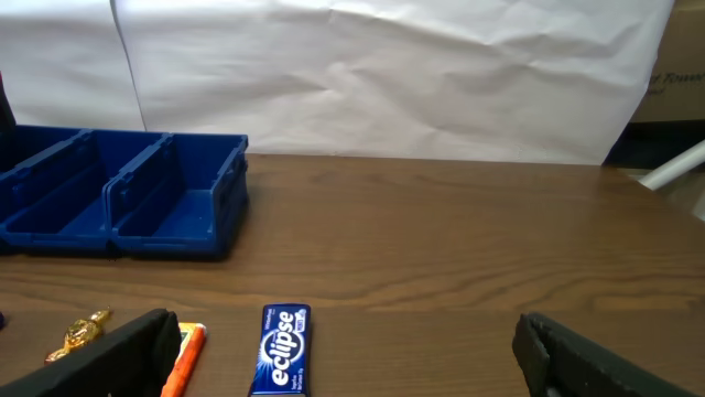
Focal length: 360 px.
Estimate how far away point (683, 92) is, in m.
0.68
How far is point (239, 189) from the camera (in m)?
0.42
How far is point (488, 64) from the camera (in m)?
0.56
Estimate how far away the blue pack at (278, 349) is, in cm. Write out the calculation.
True size ≈ 3.6 cm
Endpoints: (259, 349), (309, 350)
Size in the image = √((309 - 259)² + (350 - 349)²) = 50 px
Distance from the camera = focal length × true size / size in the image = 360 × 3.6 / 50 = 25.9 cm
